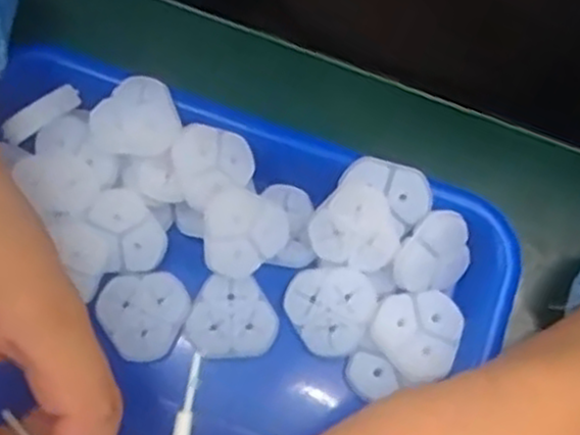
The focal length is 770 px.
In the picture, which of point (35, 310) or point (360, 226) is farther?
point (360, 226)

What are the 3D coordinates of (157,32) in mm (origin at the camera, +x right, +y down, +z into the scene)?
(-66, -92, 384)

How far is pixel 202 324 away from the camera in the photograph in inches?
12.64

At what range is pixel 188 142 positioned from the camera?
1.038 ft

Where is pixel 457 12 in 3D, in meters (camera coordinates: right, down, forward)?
(0.082, -0.100, 0.376)

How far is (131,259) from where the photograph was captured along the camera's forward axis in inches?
12.79

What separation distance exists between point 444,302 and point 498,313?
0.022 m

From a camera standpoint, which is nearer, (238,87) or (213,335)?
(213,335)

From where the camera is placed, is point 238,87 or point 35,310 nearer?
point 35,310

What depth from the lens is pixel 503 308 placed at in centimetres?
31.3

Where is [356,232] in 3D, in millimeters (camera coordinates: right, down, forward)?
(28, 6, 319)

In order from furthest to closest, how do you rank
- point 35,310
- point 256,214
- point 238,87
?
point 238,87 > point 256,214 > point 35,310

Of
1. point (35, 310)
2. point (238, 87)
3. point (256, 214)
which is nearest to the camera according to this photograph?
point (35, 310)

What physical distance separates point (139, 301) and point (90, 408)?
3.78 inches

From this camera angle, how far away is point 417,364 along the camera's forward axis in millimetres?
312

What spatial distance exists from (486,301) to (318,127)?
12.5 centimetres

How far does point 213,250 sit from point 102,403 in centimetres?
9.3

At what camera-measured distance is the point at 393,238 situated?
0.316 m

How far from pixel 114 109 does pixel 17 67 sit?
49mm

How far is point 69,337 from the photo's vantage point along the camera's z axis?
0.771ft

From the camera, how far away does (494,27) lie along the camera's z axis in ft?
1.222

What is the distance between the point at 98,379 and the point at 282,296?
0.376 ft

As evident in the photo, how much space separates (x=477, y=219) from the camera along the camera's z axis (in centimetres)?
32.1
